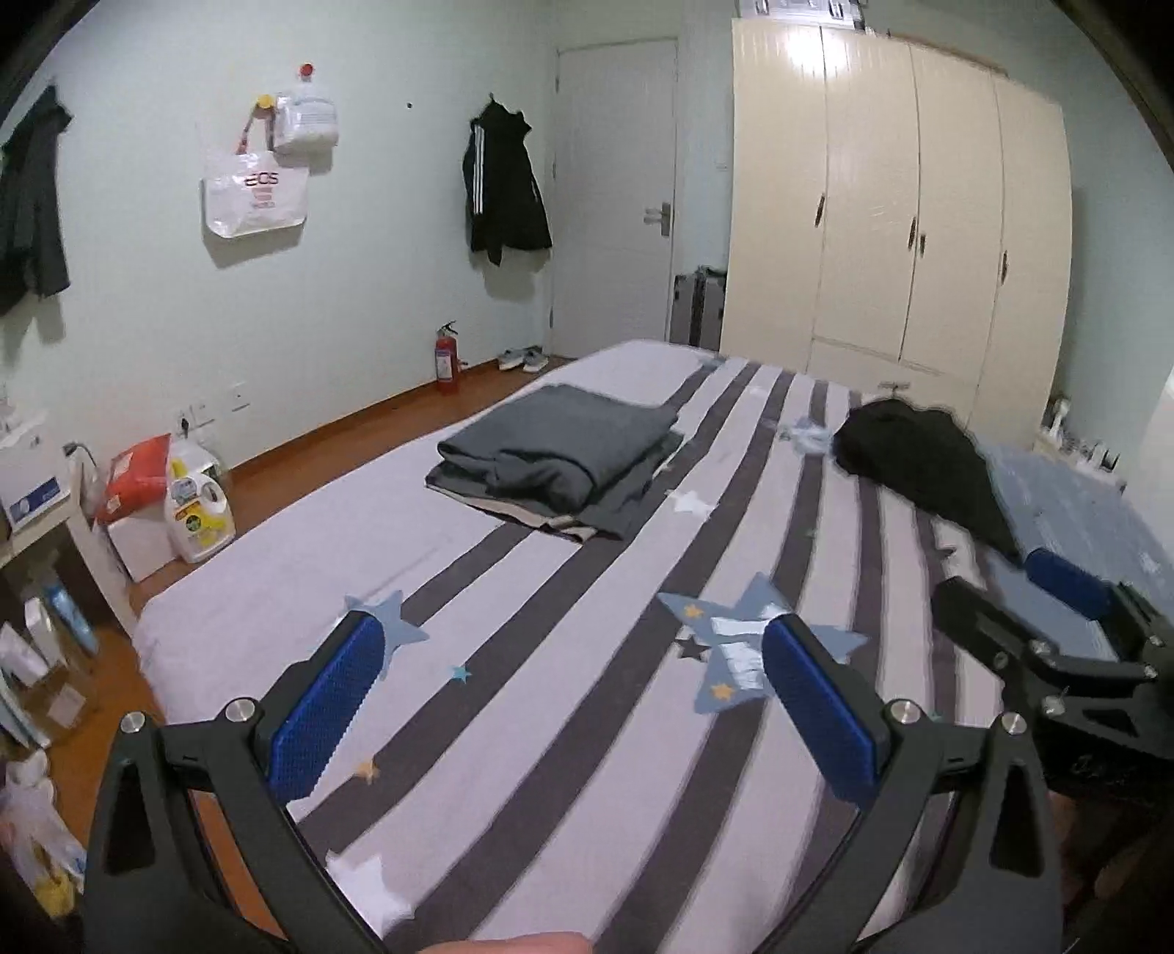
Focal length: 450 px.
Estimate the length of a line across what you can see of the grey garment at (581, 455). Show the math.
Physical size ~ 26.8 cm
Endpoints: (466, 427), (654, 473)
Size in pixels = sqrt((654 - 466)**2 + (473 - 427)**2) = 194 px
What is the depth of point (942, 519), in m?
0.54
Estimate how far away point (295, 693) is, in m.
0.07
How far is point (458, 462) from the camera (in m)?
0.59
